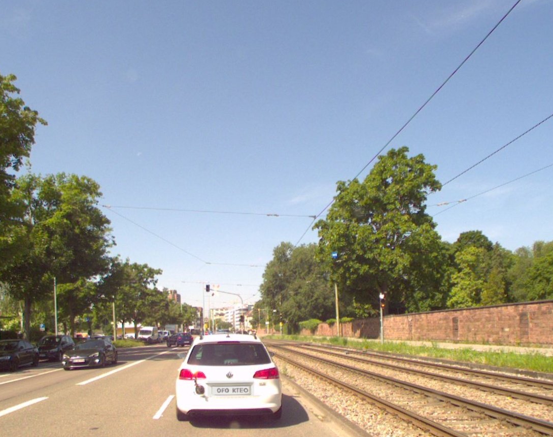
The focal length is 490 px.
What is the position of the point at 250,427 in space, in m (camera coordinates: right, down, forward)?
(-0.40, 3.13, 7.11)

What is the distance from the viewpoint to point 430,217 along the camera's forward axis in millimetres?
46292

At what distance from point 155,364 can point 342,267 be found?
2596 cm

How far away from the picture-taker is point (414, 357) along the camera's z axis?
2174cm

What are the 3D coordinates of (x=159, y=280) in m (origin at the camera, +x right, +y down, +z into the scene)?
(-18.21, 9.35, 73.73)

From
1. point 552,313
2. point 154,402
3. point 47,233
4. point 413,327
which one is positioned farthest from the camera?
point 413,327

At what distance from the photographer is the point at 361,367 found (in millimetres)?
18503

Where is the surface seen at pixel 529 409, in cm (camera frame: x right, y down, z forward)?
(444, 336, 882)

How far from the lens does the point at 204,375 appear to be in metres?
6.85

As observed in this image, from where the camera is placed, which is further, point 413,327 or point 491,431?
point 413,327

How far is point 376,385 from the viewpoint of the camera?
41.8 ft

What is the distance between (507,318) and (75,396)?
22.5m

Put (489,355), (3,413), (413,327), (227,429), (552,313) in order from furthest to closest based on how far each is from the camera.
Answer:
(413,327)
(552,313)
(489,355)
(3,413)
(227,429)

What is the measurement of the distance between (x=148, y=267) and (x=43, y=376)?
56.0 metres

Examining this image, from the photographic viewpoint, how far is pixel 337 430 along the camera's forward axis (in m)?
7.00

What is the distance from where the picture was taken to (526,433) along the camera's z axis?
7027 mm

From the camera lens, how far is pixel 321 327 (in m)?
71.7

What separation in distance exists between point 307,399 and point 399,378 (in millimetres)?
5128

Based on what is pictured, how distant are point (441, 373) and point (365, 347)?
567 inches

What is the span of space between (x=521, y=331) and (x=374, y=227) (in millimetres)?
24976

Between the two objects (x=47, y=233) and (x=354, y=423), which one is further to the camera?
(x=47, y=233)

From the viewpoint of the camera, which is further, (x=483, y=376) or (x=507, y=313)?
(x=507, y=313)

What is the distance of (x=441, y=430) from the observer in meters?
6.76
